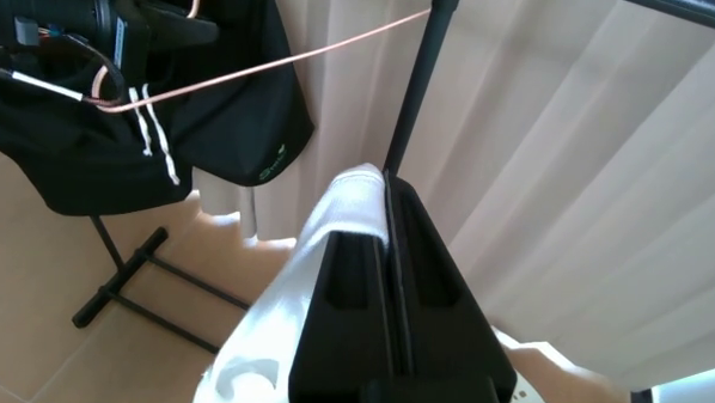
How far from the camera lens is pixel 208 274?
1332 millimetres

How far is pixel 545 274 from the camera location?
104.5cm

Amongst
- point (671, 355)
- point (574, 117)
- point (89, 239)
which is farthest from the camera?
point (89, 239)

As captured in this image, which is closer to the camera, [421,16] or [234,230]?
[421,16]

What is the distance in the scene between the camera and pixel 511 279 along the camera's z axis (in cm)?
110.6

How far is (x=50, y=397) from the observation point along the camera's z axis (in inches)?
40.82

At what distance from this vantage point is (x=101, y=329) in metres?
1.17

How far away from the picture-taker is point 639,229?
0.83 metres

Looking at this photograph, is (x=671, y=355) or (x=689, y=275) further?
(x=671, y=355)

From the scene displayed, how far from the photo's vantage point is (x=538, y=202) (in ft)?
2.96

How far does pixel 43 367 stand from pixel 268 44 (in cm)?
113.1

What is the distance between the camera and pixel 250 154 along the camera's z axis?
27.43 inches

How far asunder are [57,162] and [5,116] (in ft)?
0.38

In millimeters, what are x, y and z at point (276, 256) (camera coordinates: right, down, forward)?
(-294, 202, 1421)

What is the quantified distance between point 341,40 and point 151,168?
0.45 metres

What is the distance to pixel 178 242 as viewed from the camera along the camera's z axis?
4.565ft

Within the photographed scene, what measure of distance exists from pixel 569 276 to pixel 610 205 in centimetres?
27.0

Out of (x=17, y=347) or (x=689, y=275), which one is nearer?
(x=689, y=275)

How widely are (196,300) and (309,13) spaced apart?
957 mm

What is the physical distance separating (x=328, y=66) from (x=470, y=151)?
377 mm

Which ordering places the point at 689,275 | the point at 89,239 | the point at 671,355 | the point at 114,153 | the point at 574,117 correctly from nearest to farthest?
1. the point at 114,153
2. the point at 574,117
3. the point at 689,275
4. the point at 671,355
5. the point at 89,239

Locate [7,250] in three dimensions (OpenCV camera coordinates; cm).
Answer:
(-117.1, 16.4, 126.5)

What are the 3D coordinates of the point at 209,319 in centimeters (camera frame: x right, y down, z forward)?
(-47.4, 38.1, 123.7)
